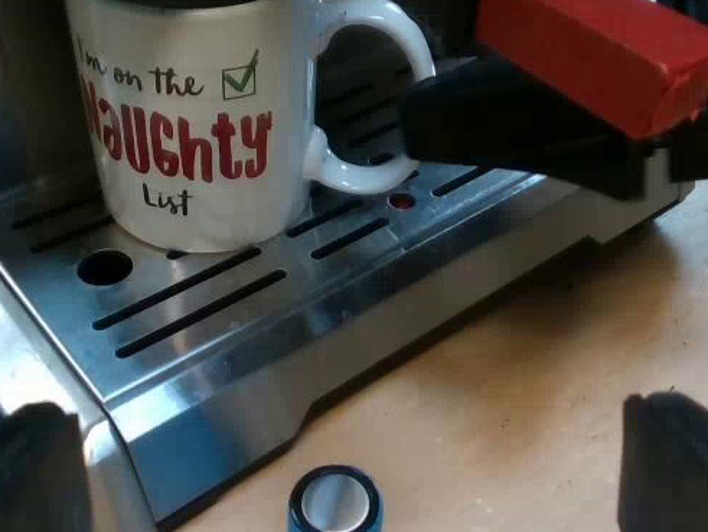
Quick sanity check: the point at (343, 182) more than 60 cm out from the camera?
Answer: Nope
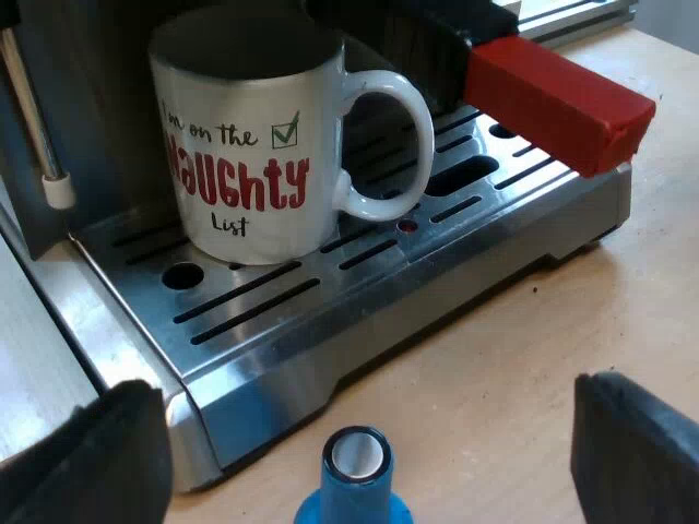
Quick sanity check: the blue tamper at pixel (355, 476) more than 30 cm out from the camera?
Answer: Nope
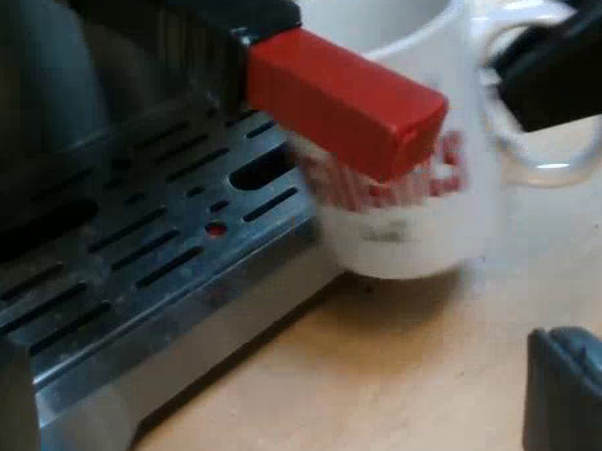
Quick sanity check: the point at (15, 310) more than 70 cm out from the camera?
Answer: Nope
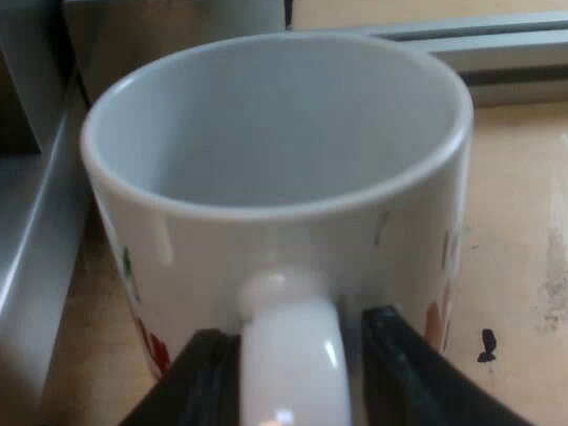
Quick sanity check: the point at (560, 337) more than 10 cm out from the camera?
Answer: Yep
